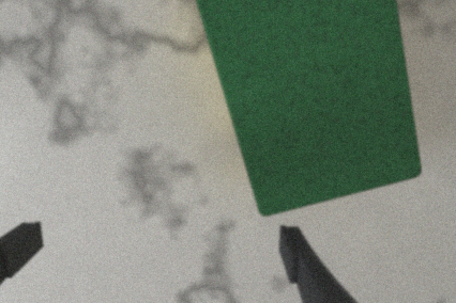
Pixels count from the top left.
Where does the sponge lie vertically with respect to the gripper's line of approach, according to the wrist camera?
up 0.060 m
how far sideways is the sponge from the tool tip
right 0.049 m
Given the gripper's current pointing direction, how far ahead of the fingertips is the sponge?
0.006 m
